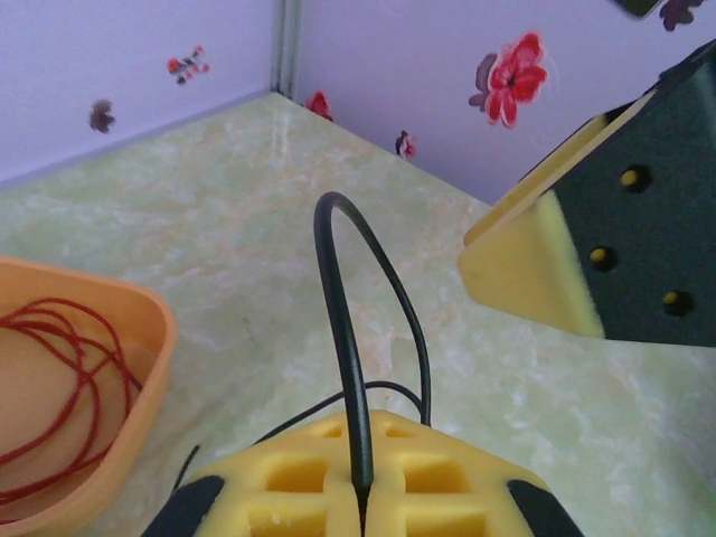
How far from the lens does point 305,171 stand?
0.57 meters

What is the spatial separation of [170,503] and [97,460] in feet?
0.95

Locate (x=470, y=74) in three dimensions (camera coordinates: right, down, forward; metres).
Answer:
(0.152, -0.262, 0.591)

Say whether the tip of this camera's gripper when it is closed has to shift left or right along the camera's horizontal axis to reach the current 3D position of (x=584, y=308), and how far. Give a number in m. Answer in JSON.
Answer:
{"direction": "right", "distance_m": 0.050}

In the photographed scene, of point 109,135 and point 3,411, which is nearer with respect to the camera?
point 3,411

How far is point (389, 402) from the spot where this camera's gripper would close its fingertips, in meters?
0.28

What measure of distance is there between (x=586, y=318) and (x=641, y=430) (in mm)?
377

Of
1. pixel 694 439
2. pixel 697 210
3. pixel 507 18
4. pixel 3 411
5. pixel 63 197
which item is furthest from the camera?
pixel 507 18

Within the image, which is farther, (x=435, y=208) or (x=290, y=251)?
(x=435, y=208)

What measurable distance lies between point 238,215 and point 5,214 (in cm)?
22.2

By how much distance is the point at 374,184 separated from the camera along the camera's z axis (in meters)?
0.58

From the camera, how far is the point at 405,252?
19.58 inches

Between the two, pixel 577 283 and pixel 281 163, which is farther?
pixel 281 163

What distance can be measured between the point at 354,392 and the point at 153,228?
1.445 ft

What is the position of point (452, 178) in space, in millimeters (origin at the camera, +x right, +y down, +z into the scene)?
(147, -139, 684)

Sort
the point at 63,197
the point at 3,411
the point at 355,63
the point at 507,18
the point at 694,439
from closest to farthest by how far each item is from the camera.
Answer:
1. the point at 3,411
2. the point at 694,439
3. the point at 63,197
4. the point at 507,18
5. the point at 355,63

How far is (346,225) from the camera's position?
51.1 centimetres

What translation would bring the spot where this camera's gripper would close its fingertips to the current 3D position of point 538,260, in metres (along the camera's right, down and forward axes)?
(0.041, -0.032, 0.006)

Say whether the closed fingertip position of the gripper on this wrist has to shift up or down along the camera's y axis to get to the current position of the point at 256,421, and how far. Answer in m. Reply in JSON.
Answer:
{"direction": "down", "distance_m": 0.086}

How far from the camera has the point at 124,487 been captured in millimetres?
285

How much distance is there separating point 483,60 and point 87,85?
0.49m

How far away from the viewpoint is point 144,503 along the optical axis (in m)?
0.28

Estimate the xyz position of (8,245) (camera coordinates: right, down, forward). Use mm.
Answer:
(-322, -21, 401)

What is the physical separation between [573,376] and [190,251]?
392mm

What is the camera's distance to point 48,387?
0.32 metres

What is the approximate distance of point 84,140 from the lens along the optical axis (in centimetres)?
53.1

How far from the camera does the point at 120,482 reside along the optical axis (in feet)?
0.89
